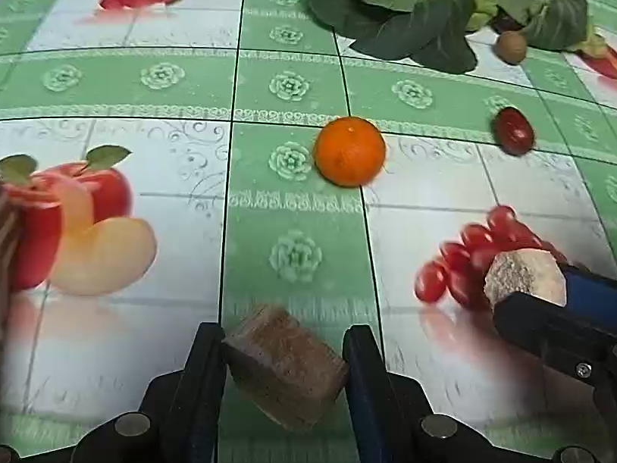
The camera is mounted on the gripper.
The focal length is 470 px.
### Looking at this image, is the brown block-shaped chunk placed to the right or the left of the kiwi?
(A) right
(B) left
(B) left

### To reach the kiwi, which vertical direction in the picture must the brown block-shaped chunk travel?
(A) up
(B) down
(A) up

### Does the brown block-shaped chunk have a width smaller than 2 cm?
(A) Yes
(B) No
(B) No

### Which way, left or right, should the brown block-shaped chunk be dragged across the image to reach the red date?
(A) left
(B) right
(B) right

